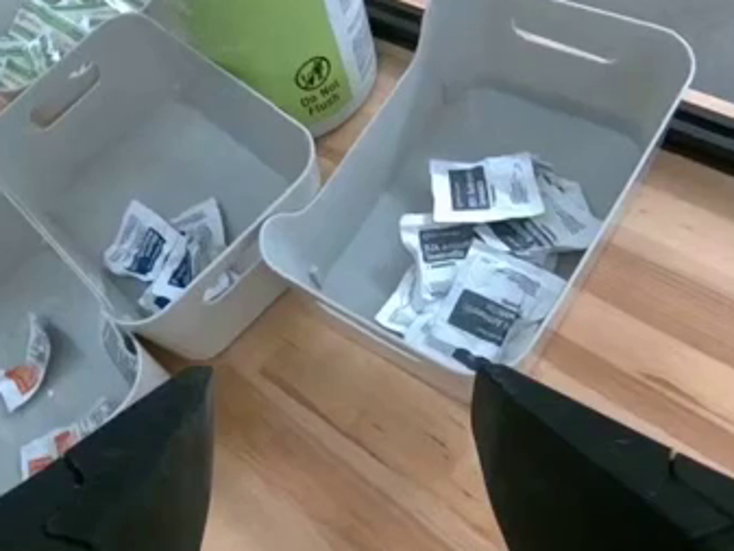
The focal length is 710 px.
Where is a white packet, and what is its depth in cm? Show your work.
Location: (484, 190)
Edge pixels: (431, 192), (536, 185)
Size in the image = sqrt((536 - 431)^2 + (192 - 185)^2) = 105 px
Real size ≈ 5.6 cm
Depth = focal length * real size / size in the image = 710 * 5.6 / 105 = 37.9 cm
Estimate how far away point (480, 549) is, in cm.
32.7
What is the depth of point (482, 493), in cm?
33.7
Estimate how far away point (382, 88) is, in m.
0.461
